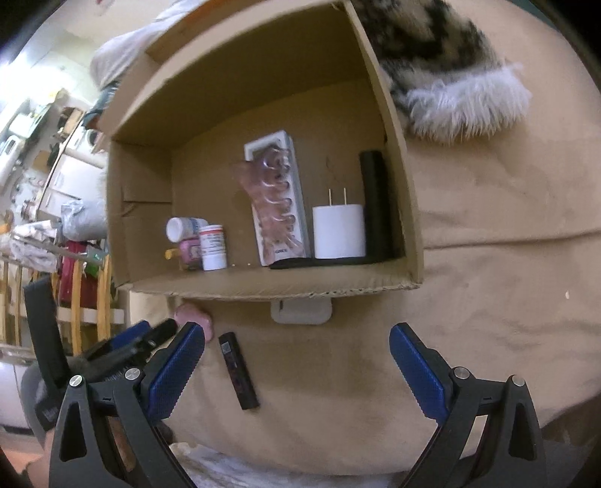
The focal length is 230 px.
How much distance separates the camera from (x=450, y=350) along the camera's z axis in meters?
0.140

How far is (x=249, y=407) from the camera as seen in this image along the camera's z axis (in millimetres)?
185

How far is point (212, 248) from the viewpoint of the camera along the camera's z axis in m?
0.232

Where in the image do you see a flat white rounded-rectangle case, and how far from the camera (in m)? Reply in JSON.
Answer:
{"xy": [301, 311], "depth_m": 0.183}

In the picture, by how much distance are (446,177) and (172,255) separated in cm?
27.0

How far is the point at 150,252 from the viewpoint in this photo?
245 millimetres

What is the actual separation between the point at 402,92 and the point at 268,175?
0.153 metres

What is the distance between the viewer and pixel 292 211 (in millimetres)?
191

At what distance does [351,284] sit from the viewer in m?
0.114

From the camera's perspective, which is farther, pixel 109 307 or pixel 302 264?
pixel 109 307

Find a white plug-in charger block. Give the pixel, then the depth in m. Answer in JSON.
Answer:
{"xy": [339, 231], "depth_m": 0.175}

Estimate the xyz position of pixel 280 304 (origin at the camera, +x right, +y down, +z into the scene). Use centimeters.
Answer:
(-1.6, 3.8, 19.4)

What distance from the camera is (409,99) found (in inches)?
6.08

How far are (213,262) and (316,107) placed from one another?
19.1 cm

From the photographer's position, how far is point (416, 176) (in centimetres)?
17.6

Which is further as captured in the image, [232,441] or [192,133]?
[192,133]

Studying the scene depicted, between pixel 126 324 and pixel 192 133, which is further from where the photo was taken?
pixel 126 324

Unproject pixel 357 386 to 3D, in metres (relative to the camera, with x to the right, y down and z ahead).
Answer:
(0.048, 0.104, 0.165)

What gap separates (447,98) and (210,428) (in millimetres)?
427

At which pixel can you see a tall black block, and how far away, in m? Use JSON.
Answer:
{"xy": [374, 203], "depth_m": 0.171}
